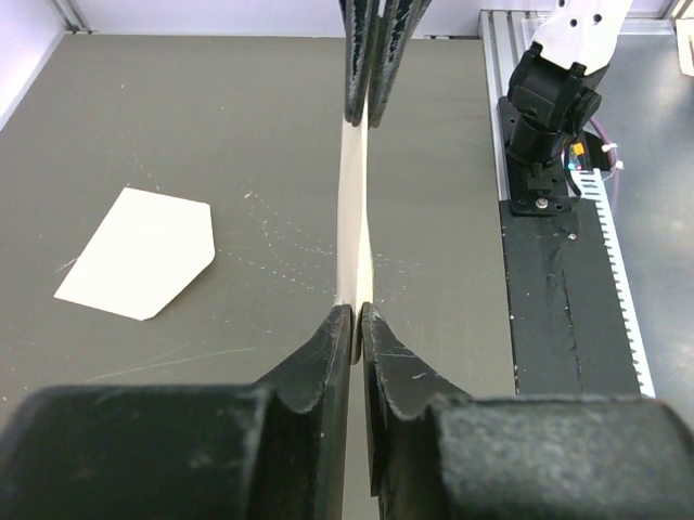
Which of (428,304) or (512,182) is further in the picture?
(512,182)

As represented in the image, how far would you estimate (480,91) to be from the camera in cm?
61.3

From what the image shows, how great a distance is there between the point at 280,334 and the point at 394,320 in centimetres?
12.1

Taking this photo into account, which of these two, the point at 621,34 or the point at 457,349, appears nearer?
the point at 457,349

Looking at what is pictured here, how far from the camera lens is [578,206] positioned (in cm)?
50.5

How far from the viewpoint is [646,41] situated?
0.647 meters

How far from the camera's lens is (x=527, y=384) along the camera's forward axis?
40.9 centimetres

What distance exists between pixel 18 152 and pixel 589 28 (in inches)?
28.33

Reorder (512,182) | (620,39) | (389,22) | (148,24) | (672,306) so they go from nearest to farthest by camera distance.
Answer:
(389,22)
(672,306)
(512,182)
(620,39)
(148,24)

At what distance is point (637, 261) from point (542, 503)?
528 mm

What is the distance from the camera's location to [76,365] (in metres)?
0.439

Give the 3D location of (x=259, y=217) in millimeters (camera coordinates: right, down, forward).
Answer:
(-114, -53, 521)

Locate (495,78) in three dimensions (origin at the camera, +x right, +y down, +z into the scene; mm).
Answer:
(211, -270, 622)

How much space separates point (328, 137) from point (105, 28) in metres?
0.545

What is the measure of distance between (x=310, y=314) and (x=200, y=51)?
0.505 m

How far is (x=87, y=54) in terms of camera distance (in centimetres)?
69.4

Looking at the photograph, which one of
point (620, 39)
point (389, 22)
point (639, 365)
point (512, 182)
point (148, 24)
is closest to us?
point (389, 22)

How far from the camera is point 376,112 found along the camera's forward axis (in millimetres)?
132

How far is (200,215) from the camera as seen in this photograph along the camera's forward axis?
52.3 cm

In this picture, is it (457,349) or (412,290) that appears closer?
(457,349)

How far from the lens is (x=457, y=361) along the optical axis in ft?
1.394

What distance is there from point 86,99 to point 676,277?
825mm

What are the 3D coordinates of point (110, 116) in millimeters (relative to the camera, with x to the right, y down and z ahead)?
(-359, -213, 620)
